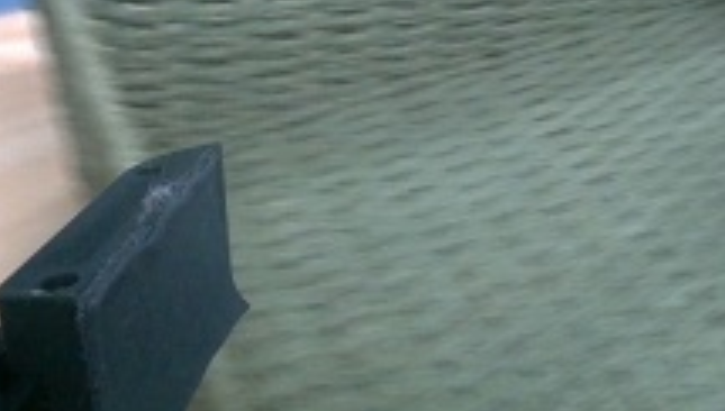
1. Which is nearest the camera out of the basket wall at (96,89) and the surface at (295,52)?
The basket wall at (96,89), it seems.
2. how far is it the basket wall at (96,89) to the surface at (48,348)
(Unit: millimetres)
My estimate is 101 millimetres.
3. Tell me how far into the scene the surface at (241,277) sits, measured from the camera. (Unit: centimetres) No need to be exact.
Estimated at 25 centimetres.
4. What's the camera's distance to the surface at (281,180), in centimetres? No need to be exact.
28 centimetres or so.
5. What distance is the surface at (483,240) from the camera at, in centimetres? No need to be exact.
The camera is 28 centimetres from the surface at (483,240).
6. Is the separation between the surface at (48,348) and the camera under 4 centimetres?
Nope.
